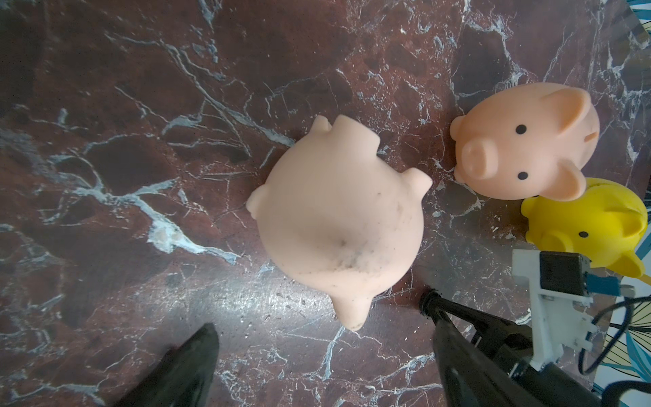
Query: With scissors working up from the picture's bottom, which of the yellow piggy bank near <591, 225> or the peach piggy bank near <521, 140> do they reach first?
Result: the yellow piggy bank
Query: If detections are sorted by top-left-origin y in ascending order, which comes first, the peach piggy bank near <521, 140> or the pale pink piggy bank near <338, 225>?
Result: the peach piggy bank
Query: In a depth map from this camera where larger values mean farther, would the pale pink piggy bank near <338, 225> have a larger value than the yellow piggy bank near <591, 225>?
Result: no
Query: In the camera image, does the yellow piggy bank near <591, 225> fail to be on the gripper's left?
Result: yes
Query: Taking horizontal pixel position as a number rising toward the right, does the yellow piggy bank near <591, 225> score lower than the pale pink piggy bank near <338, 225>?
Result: no
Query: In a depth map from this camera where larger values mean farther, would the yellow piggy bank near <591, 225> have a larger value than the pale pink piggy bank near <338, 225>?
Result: yes
